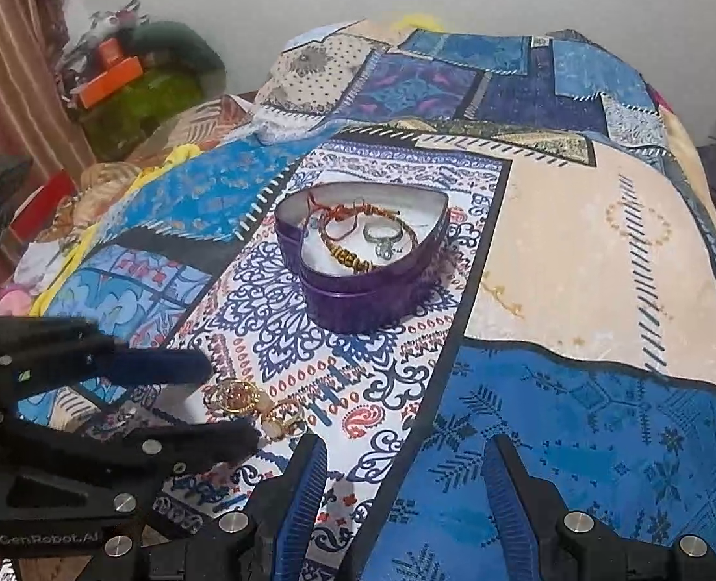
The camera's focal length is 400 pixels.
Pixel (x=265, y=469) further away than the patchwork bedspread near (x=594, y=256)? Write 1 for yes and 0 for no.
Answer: 0
